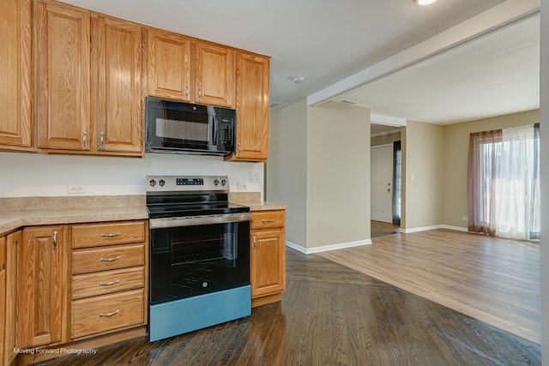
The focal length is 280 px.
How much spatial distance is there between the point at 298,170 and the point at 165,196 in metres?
2.54

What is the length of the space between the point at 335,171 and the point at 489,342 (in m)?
3.02

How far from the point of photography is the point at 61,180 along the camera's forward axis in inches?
89.0

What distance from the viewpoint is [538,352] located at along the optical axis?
1.89 meters

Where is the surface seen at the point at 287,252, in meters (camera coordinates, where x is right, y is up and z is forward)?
(0.22, -1.12, 4.48)

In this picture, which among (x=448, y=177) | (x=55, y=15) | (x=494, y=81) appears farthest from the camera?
(x=448, y=177)

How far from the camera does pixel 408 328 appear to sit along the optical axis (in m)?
2.21

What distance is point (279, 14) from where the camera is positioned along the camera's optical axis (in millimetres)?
2188

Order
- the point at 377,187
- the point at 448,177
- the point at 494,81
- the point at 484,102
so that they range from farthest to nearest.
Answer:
the point at 377,187, the point at 448,177, the point at 484,102, the point at 494,81

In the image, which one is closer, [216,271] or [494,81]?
[216,271]

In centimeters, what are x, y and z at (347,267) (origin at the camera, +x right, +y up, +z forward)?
(99, -113, 372)

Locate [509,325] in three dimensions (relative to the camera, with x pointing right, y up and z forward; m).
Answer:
(1.91, -1.16, 2.25)

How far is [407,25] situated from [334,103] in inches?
90.8

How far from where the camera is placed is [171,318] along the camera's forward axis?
2.06 metres

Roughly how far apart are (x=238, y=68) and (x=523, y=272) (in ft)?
14.0

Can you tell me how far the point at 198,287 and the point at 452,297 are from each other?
8.11 ft

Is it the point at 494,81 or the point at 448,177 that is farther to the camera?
the point at 448,177

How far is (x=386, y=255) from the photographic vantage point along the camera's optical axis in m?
4.27

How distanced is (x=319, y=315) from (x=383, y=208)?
5888 mm

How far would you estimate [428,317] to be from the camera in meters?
2.38

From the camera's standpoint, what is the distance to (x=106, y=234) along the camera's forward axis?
1.92 m

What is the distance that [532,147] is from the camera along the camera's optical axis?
5137 mm
